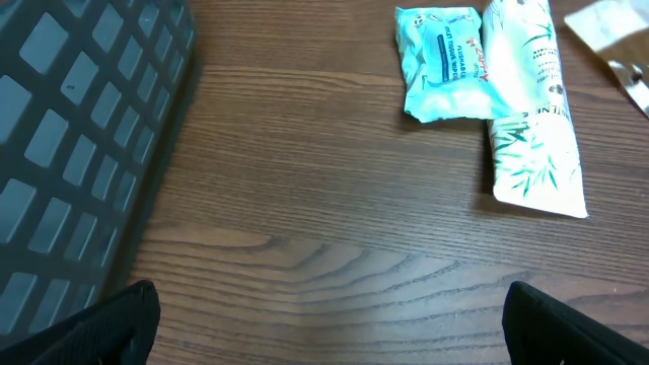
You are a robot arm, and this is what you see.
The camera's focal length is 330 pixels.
For my depth test, please say which of point column 112, row 232 and point column 173, row 136 is the farther object. Point column 173, row 136.
Which one is farther, camera-wise: point column 351, row 334 or point column 611, row 90? Point column 611, row 90.
Is it more than 10 cm from the camera to point column 351, row 236? Yes.
